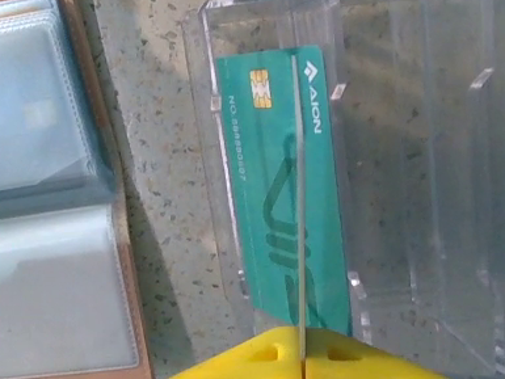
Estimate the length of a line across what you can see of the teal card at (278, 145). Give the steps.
True size ≈ 7.6 cm
Edges: (268, 52), (297, 311)
Size in pixels = √((297 - 268)² + (311 - 52)²) = 261 px
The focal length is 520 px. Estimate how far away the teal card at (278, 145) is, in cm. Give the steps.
Distance = focal length × true size / size in pixels = 520 × 7.6 / 261 = 15.1 cm
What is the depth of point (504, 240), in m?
0.180
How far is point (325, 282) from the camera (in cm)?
14.2
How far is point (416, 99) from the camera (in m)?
0.171
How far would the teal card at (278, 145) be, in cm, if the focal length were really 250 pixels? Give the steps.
Distance = focal length × true size / size in pixels = 250 × 7.6 / 261 = 7.3 cm
